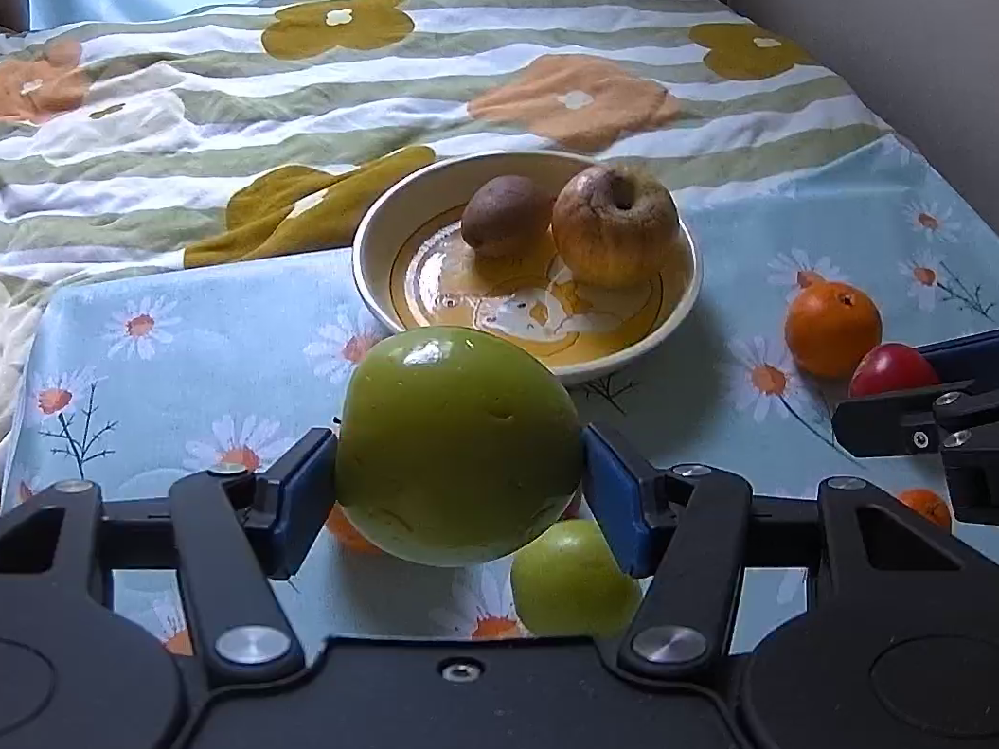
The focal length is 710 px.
How far back from the lens is the green apple at [459, 455]?
A: 404 millimeters
B: 226 millimeters
C: 126 millimeters
C
Not the length, the width: how wide is the kiwi?
A: 117 millimeters
B: 58 millimeters
B
Camera-to-kiwi range?
A: 422 millimeters
B: 815 millimeters
A
Planning a pinch grasp on the green apple at [459, 455]: how wide is it?
A: 87 millimeters
B: 48 millimeters
C: 26 millimeters
B
